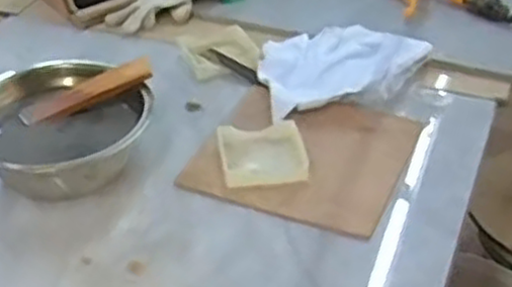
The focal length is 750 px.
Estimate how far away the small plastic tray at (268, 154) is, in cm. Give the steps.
Endpoints: (218, 153), (307, 154)
Physical size ≈ 8.2 cm
Apparent size = sqrt((307 - 218)^2 + (154 - 153)^2) = 89 px
Depth = focal length * physical size / apparent size = 750 * 8.2 / 89 = 69.1 cm
